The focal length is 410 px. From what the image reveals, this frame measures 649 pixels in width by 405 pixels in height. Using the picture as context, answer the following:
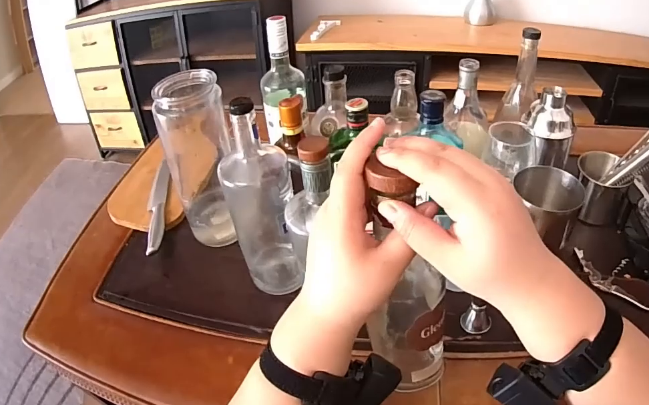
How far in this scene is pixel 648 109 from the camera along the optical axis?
1.34 m

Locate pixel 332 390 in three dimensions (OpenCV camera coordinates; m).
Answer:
(-0.003, 0.143, 0.294)

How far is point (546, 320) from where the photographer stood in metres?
0.25

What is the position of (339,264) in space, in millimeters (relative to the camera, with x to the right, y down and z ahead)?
(9, 41, 275)

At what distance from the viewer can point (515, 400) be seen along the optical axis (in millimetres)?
266

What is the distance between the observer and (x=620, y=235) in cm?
56.2

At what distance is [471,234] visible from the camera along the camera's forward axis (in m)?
0.24

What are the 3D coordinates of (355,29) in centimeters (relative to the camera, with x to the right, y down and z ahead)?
(10.2, -70.9, 160.0)

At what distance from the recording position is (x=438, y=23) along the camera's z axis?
1.61 metres

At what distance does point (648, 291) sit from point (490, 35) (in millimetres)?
1472

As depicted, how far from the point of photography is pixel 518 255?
240 mm

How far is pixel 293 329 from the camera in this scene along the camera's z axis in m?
0.30

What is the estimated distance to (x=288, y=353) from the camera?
298mm

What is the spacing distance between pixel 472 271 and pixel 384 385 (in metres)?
0.15

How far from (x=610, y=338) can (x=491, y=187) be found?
15.5 centimetres
